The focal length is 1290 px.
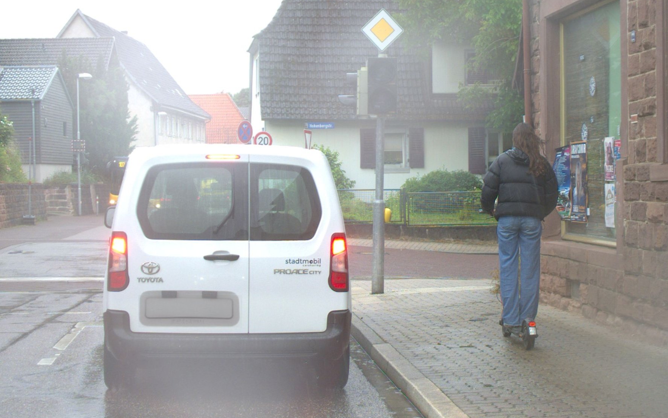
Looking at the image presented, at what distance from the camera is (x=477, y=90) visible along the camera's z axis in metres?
39.8

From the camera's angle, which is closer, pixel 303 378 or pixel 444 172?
pixel 303 378

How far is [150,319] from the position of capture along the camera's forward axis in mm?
8764

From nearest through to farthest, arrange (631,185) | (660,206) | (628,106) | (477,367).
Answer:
(477,367)
(660,206)
(631,185)
(628,106)

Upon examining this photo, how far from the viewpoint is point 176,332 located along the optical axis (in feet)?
28.7

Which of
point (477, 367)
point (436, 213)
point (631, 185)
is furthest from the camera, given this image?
point (436, 213)

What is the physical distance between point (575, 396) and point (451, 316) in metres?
5.16

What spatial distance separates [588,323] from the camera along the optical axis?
1247 cm

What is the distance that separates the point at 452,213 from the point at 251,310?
29211 millimetres

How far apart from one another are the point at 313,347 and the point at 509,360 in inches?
82.1

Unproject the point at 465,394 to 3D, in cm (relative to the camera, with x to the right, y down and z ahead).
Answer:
(89, 125, 876)

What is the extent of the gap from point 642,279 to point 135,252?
459 centimetres

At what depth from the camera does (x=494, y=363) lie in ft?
33.1

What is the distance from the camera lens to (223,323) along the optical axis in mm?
8772

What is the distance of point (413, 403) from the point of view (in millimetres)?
8964

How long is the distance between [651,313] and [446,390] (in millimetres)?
2875

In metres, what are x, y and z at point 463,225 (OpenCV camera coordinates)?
(3.12, 0.39, 31.18)

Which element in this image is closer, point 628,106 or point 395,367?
point 395,367

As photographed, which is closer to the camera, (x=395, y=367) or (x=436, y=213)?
(x=395, y=367)

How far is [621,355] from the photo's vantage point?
10288mm

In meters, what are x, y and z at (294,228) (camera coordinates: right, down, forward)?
(-0.27, 0.14, 8.87)

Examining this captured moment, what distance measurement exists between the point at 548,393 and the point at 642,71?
12.0 ft

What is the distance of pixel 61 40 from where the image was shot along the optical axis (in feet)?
239
